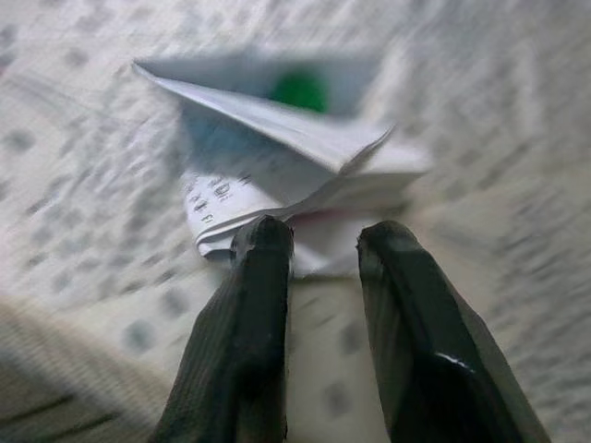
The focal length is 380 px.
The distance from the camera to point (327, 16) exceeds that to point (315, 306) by 8.0 centimeters.
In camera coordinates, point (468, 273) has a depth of 13.5 centimeters.
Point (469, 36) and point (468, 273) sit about 16.4 centimeters from each other.
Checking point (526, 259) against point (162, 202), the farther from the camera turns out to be point (526, 259).
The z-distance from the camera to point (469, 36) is 22.4 centimeters.
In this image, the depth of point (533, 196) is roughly 16.6 centimeters.
